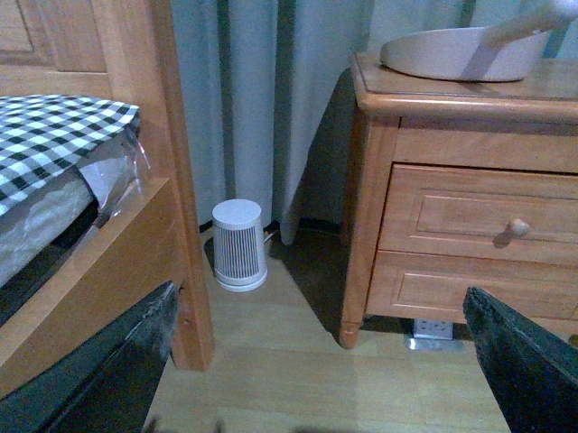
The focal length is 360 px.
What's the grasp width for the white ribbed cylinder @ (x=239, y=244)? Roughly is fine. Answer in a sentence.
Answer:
I'd estimate 12 cm.
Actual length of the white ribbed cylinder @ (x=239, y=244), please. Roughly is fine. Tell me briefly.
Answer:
23 cm.
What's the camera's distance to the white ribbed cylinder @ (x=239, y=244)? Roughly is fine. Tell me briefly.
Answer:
Maybe 82 cm.
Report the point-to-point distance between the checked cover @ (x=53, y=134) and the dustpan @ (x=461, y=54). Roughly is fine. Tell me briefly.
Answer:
About 47 cm, straight-line.
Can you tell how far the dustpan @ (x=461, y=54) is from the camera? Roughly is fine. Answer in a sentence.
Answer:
It's roughly 46 cm from the lens.
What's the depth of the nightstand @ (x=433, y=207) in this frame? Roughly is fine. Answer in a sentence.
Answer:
The nightstand @ (x=433, y=207) sits about 49 cm away.
